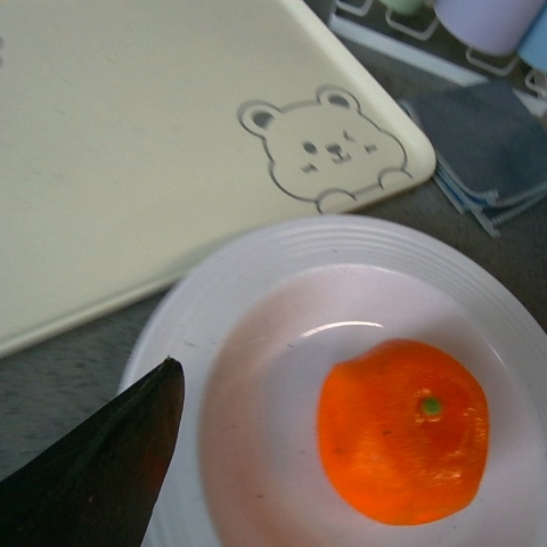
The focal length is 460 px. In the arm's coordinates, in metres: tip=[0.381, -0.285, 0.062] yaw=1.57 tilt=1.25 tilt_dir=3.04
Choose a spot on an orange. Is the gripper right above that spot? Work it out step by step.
Orange: at (402, 410)
Where the gripper would land: (256, 500)
Error right in the picture ≈ 0.043 m
Error up in the picture ≈ 0.023 m
Picture right, in the arm's axes = (cos(yaw), sin(yaw)) = (cos(1.57), sin(1.57)) = (0.001, 1.000)
Picture up, in the arm's axes = (-sin(yaw), cos(yaw)) = (-1.000, 0.001)
Move = error right × picture right + error up × picture up = 0.043 × (0.001, 1.000) + 0.023 × (-1.000, 0.001) = (-0.023, 0.043) m
Target = tip + move = (0.381, -0.285) + (-0.023, 0.043) = (0.358, -0.242) m
Distance to move = √((-0.023)² + 0.043²) = 0.049 m
Lined up (within 0.02 m)? 0.049 ≥ 0.02, so no
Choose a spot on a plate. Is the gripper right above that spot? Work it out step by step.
Plate: at (298, 295)
Where the gripper would land: (256, 500)
Error right in the picture ≈ 0.007 m
Error up in the picture ≈ 0.088 m
Picture right, in the arm's axes = (cos(yaw), sin(yaw)) = (cos(1.57), sin(1.57)) = (0.001, 1.000)
Picture up, in the arm's axes = (-sin(yaw), cos(yaw)) = (-1.000, 0.001)
Move = error right × picture right + error up × picture up = 0.007 × (0.001, 1.000) + 0.088 × (-1.000, 0.001) = (-0.088, 0.007) m
Target = tip + move = (0.381, -0.285) + (-0.088, 0.007) = (0.293, -0.278) m
Distance to move = √((-0.088)² + 0.007²) = 0.088 m
Lined up (within 0.02 m)? 0.088 ≥ 0.02, so no
